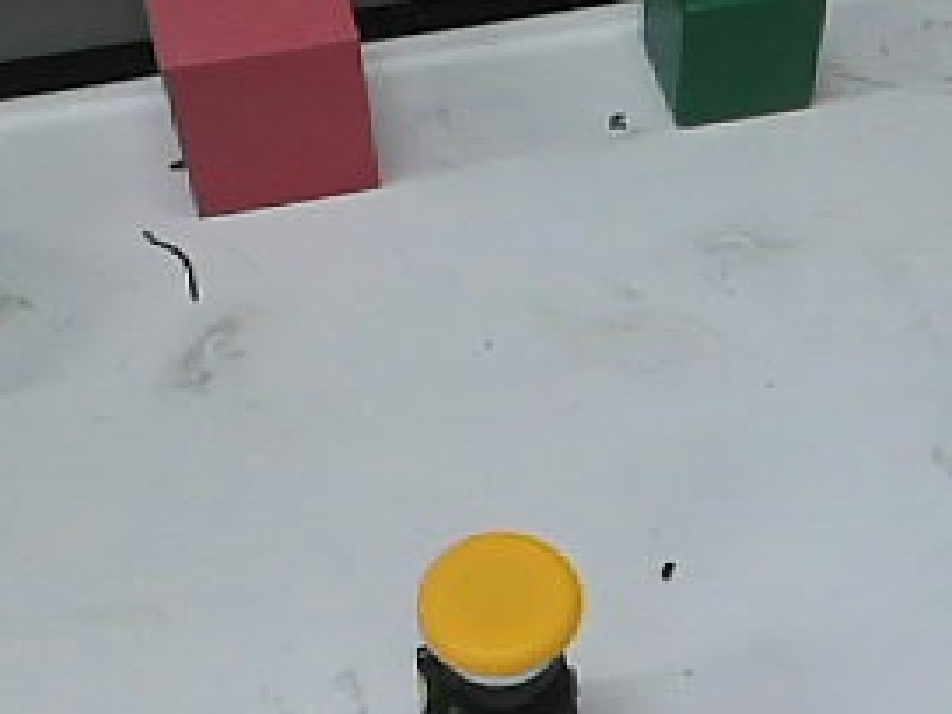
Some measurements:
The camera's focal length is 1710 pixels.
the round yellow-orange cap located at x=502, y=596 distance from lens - 0.381m
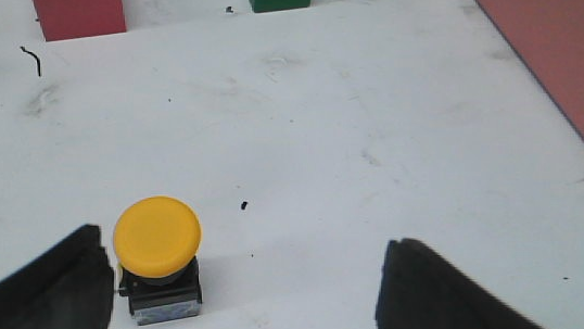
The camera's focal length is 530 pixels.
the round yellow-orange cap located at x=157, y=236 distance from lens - 0.226m
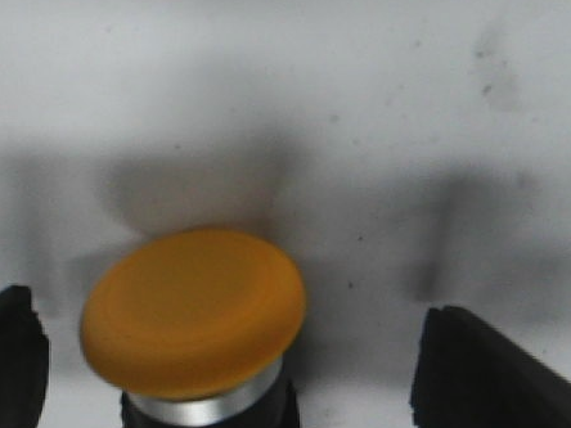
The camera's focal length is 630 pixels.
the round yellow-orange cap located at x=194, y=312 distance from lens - 0.100m
